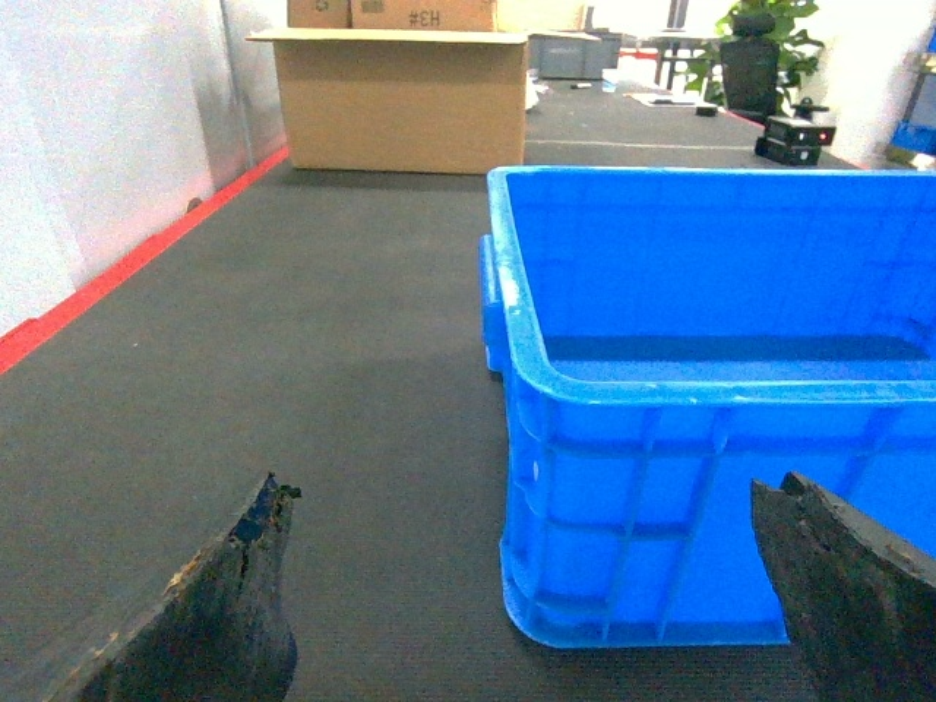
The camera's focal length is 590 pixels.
What's the remaining forward stroke to the box? Answer in metres. A rough figure will do. Digits only.
0.11
To grab the box, do I steer left or right?
right
